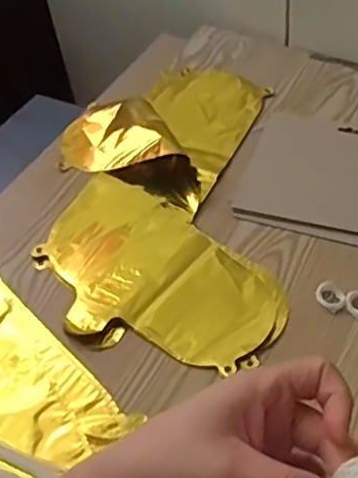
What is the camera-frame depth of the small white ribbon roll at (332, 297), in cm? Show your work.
Edges: (318, 284), (342, 309)
Real span across the view ≈ 3.0 cm
Span in pixels = sqrt((342 - 318)^2 + (309 - 284)^2) = 35 px
Focal length ≈ 610 px
Depth = focal length * real span / span in pixels = 610 * 3.0 / 35 = 52.3 cm
